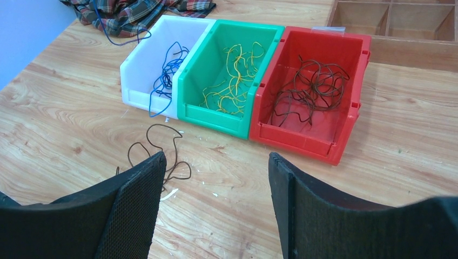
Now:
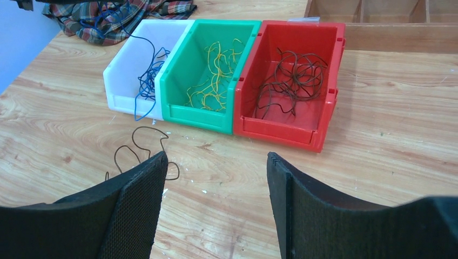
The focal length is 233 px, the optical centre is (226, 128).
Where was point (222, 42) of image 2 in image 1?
[243, 45]
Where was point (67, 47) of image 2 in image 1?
[82, 36]
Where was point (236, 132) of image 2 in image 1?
[252, 138]
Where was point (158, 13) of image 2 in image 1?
[176, 8]
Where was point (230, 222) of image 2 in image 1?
[240, 228]
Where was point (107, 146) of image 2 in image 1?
[118, 140]
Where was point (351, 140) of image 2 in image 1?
[368, 155]
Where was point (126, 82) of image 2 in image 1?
[142, 77]
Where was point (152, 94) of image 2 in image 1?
[167, 91]
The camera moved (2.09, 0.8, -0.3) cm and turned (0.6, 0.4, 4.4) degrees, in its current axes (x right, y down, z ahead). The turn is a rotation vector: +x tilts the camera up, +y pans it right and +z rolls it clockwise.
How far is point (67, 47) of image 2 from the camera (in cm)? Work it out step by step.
Match in image 1: (82, 36)
Lens distortion: small
Corrected for the turn = (82, 36) rotated by (-0.6, -0.4, -4.4) degrees = (74, 50)
Disparity in x = 74 - 67 = 7 px, too small to triangulate
Depth: about 62.1 cm
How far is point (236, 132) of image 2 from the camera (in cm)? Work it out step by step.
Match in image 1: (252, 138)
Lens distortion: small
Corrected for the turn = (252, 138) rotated by (-0.6, -0.4, -4.4) degrees = (251, 138)
Disparity in x = 251 - 236 = 15 px
Pixels from centre = 251 - 226 = 25 px
Depth = (focal length * move right - pixels from centre * move ahead) / disparity = (233 * 2.09 - 25 * (-0.3)) / 15 = (486.97 - (-7.5)) / 15 = 494.47 / 15 = 33.0 cm
